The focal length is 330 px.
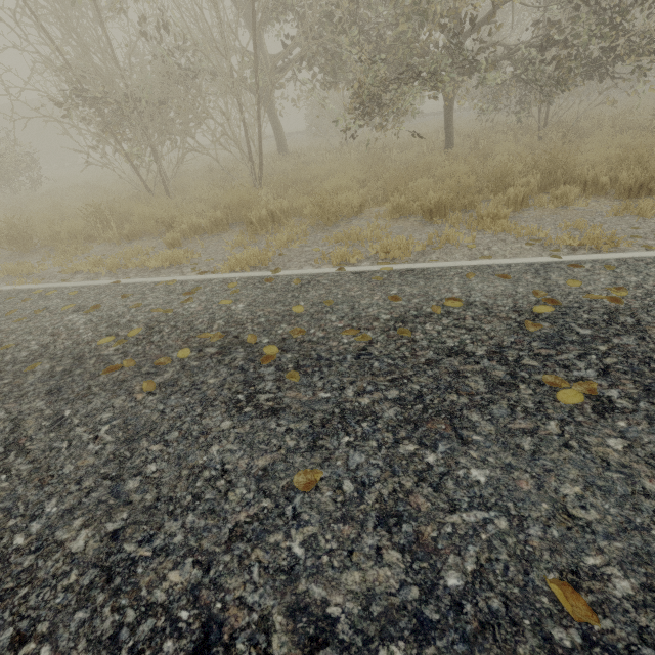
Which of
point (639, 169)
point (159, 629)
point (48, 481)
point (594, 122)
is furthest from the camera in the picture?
point (594, 122)

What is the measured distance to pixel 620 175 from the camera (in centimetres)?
529

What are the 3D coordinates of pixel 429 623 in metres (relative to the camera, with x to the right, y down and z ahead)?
(0.34, 0.98, 1.08)

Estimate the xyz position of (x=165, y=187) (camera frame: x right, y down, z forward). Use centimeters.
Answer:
(-495, -427, 1000)

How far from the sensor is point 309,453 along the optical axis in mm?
1696

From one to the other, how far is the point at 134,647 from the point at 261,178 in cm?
1040

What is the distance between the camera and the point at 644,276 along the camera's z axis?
2857mm

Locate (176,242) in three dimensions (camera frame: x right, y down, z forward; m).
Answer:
(-2.81, -1.59, 6.09)

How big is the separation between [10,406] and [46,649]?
1.82m

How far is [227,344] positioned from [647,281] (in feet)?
11.7

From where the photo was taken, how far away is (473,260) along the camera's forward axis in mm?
3705

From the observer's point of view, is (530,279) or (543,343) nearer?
(543,343)

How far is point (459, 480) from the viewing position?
1480 millimetres

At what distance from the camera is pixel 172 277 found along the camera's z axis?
4.38 meters

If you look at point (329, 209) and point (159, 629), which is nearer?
point (159, 629)

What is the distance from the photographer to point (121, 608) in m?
1.23

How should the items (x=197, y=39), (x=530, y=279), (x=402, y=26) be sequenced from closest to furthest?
(x=530, y=279)
(x=402, y=26)
(x=197, y=39)

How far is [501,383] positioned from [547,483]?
639 millimetres

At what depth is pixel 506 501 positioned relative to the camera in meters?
1.38

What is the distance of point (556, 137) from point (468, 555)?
472 inches

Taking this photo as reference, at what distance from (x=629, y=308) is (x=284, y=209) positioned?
557 centimetres

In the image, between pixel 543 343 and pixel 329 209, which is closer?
pixel 543 343

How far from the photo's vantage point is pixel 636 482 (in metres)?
1.38
